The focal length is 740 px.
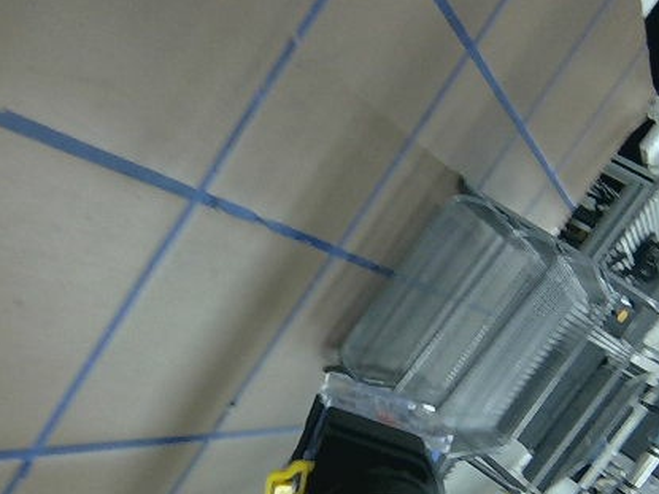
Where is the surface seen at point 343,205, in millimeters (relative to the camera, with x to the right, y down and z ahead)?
(14, -39, 711)

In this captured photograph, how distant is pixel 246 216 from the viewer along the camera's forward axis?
60.5 centimetres

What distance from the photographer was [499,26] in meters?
0.750

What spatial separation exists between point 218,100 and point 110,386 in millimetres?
249

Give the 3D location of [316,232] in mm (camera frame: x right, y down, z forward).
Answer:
(-12, -13, 703)

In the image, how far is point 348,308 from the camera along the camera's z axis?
0.850 metres

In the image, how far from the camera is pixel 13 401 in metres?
0.511

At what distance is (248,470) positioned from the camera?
888 mm

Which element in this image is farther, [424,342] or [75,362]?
[424,342]

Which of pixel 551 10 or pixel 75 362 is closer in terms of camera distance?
pixel 75 362

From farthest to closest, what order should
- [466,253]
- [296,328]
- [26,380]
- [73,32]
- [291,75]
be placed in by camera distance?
1. [466,253]
2. [296,328]
3. [291,75]
4. [26,380]
5. [73,32]

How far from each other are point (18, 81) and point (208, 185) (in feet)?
0.591

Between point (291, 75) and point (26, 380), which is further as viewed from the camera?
point (291, 75)

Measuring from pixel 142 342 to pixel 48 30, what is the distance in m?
0.277

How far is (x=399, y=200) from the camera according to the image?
31.44 inches

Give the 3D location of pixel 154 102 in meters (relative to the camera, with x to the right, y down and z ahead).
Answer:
(-0.109, -0.090, 0.463)

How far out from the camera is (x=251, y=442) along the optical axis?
85.2cm

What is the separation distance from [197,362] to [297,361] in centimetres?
17.8

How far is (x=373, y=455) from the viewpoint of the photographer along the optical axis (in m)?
0.169

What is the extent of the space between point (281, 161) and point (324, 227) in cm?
12.7

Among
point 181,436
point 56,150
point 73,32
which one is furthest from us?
point 181,436

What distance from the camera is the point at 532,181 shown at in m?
1.087

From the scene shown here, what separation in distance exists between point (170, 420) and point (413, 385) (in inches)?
11.30
